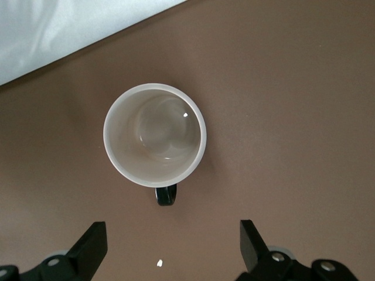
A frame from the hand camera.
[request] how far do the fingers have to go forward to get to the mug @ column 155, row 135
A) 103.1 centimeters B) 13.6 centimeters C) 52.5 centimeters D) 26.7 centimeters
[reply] B) 13.6 centimeters
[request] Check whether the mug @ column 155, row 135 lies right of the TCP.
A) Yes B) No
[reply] B) No
